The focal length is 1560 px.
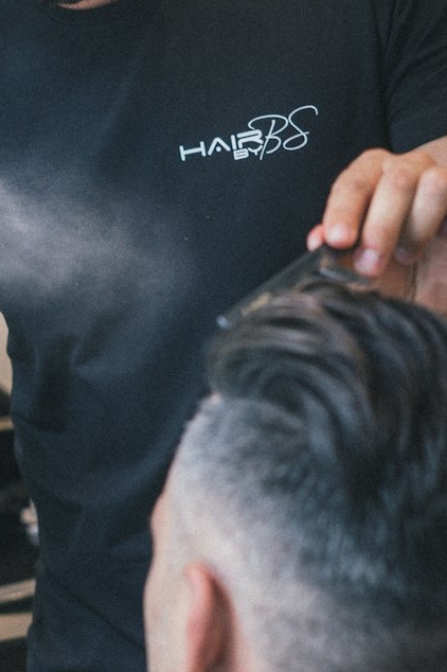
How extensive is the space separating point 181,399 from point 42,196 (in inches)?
9.4

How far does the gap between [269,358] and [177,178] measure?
45cm

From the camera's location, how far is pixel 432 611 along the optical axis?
945 mm

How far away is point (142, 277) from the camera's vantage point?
4.55ft

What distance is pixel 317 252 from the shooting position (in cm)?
106

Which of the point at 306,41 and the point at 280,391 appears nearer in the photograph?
the point at 280,391

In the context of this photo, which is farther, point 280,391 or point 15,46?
point 15,46

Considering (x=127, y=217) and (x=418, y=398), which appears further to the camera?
(x=127, y=217)

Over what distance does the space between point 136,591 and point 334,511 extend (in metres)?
0.50

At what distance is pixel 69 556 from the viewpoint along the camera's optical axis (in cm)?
144

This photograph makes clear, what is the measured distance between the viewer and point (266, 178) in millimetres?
1359

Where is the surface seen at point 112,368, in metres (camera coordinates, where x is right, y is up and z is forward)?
(-0.10, -0.03, 1.37)

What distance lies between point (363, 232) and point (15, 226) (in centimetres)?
50

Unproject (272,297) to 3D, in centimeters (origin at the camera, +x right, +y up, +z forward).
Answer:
(3, 3, 101)

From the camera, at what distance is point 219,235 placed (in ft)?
4.46

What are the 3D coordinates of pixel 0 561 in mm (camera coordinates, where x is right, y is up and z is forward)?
(-289, -292, 2013)

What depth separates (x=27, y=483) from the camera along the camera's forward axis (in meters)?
1.51

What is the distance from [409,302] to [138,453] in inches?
17.3

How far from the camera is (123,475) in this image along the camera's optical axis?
54.3 inches

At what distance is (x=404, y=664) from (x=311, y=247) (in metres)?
0.29

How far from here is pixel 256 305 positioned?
3.30 ft
